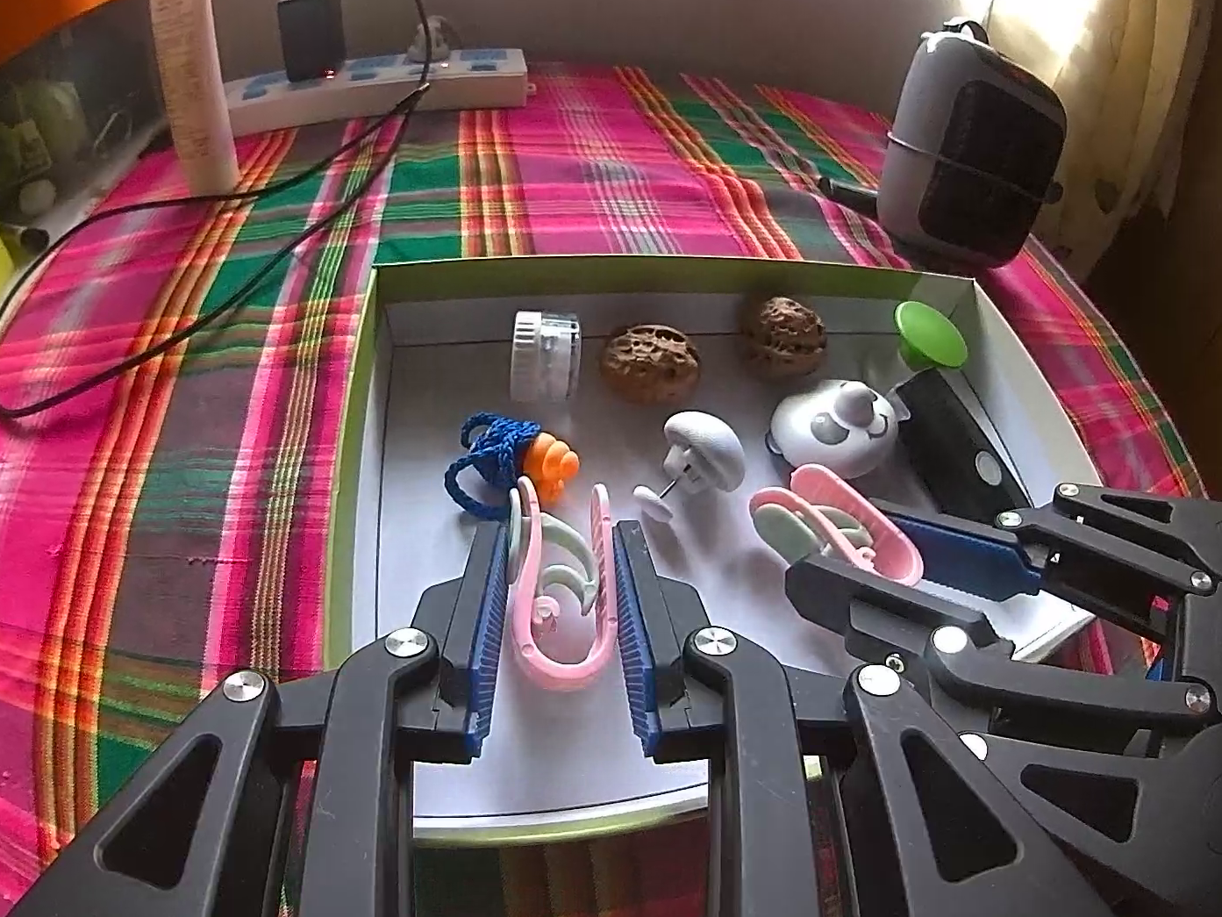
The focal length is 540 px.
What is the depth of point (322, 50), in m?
0.293
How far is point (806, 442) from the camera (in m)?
0.144
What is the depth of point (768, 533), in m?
0.132
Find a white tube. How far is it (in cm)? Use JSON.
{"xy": [198, 68], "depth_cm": 18.9}
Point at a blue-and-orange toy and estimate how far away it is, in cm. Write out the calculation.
Position in the image: (505, 447)
Edge pixels: (464, 455), (563, 489)
Span in pixels = √((563 - 464)² + (489 - 455)²) = 105 px
Physical span ≈ 2.6 cm
Depth = focal length · physical span / span in pixels = 540 · 2.6 / 105 = 13.4 cm
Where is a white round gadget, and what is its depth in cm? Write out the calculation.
Position in the image: (545, 361)
Edge pixels: (543, 400), (547, 313)
Span in pixels = √((547 - 543)² + (400 - 313)²) = 87 px
Physical span ≈ 2.4 cm
Depth = focal length · physical span / span in pixels = 540 · 2.4 / 87 = 14.9 cm
